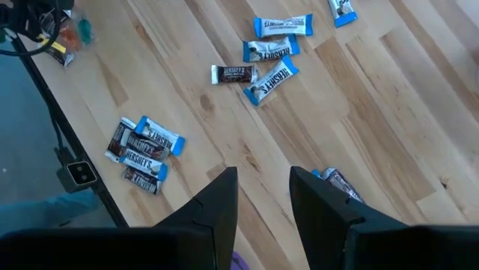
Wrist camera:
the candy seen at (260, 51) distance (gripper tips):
31.8cm
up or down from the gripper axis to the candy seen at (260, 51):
up
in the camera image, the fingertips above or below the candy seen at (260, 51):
below
